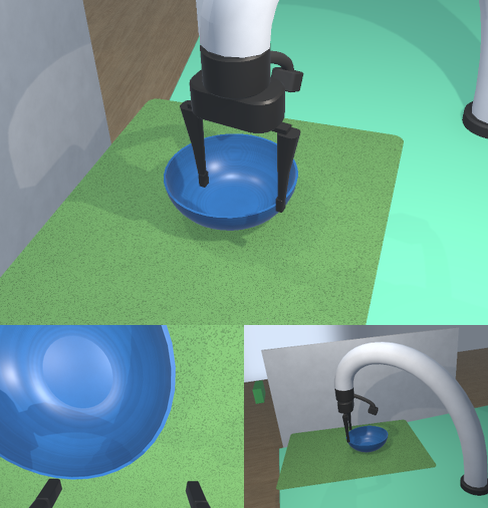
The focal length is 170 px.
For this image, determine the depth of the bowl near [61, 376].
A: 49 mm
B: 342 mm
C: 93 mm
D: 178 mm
D: 178 mm
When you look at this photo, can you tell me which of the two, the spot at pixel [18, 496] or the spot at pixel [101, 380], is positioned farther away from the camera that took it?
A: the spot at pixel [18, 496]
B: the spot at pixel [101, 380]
A: the spot at pixel [18, 496]
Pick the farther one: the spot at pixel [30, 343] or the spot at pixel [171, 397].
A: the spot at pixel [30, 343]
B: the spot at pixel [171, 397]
A: the spot at pixel [30, 343]
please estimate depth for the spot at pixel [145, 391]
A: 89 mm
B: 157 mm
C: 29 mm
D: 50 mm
B: 157 mm
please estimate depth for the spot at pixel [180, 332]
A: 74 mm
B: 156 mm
B: 156 mm
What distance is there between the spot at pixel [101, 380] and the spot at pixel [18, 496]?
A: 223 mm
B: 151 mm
A: 223 mm
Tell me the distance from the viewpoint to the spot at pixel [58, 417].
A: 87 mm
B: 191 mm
B: 191 mm
